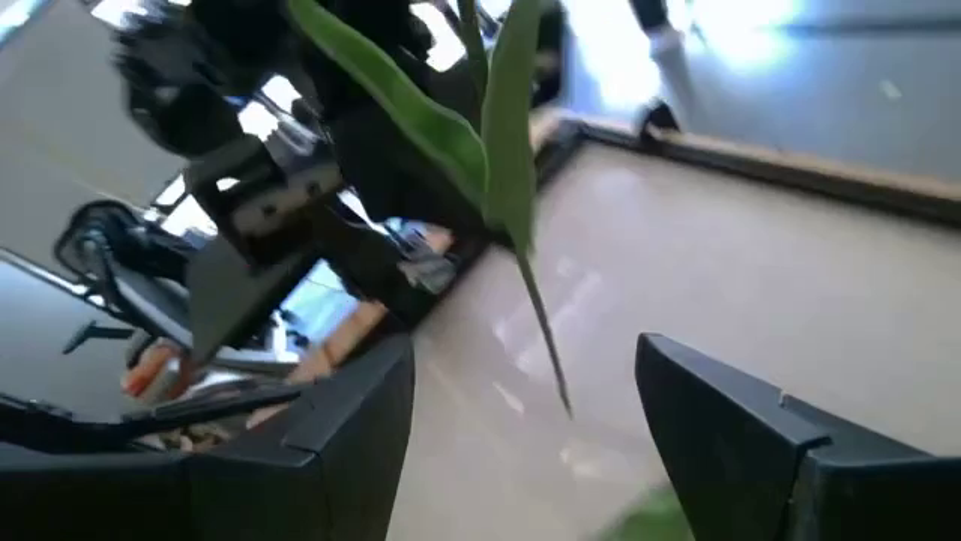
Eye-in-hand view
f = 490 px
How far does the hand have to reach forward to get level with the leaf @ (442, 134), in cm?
About 9.3 cm
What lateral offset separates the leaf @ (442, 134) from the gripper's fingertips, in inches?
Left by 1.1 in
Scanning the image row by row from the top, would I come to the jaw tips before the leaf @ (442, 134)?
No
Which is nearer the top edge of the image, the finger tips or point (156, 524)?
The finger tips
